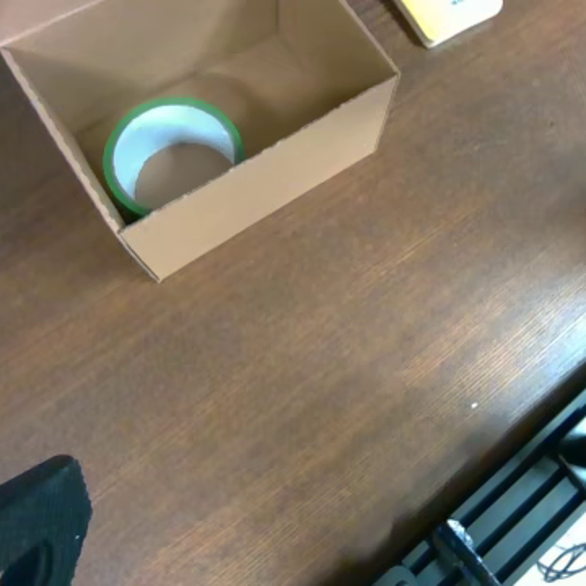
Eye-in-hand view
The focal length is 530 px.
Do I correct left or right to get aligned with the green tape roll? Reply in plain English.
Confirmed: left.

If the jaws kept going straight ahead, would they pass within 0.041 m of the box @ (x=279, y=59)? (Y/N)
N

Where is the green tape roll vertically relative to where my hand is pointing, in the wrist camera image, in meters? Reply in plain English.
Looks like 0.018 m up.

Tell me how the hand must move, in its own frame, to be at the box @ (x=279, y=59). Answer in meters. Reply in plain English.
It's 0.058 m left, 0.055 m up and 0.395 m forward.

